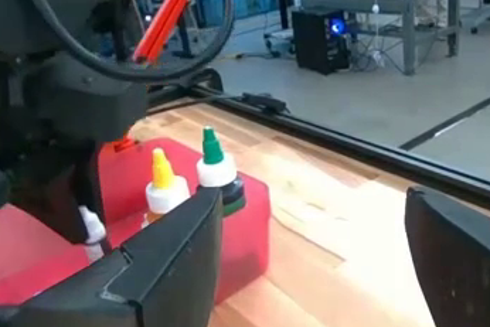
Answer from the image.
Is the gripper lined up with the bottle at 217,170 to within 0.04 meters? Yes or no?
No

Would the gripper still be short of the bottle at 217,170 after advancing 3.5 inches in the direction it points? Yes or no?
Yes

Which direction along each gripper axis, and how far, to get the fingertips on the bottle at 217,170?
0.054 meters left; 0.078 meters down; 0.194 meters forward

